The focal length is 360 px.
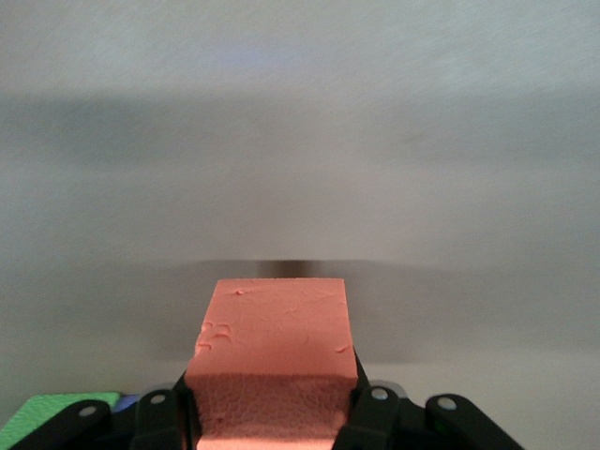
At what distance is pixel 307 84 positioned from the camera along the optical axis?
0.549 ft

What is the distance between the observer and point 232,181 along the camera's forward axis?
0.607 ft

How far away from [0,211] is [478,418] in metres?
0.242

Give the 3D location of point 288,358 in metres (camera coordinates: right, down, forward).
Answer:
(-0.005, 0.044, 0.120)

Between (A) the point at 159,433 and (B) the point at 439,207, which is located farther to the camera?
(B) the point at 439,207

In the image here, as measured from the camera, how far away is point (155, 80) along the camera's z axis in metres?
0.169

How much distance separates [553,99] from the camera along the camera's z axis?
166 millimetres

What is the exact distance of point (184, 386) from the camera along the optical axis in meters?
0.121

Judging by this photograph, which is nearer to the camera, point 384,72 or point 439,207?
point 384,72

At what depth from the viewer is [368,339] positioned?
21.9 centimetres

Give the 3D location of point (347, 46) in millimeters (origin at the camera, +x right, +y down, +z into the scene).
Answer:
(20, -80, 161)

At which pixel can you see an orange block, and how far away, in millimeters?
(271, 361), 118 millimeters

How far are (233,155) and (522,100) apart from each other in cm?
13.9

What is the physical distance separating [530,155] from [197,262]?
0.180m

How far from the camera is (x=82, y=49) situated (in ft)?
0.541

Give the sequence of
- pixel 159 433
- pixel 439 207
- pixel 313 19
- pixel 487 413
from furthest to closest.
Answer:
1. pixel 487 413
2. pixel 439 207
3. pixel 313 19
4. pixel 159 433

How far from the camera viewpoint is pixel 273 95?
0.557 feet

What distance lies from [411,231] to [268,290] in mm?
84
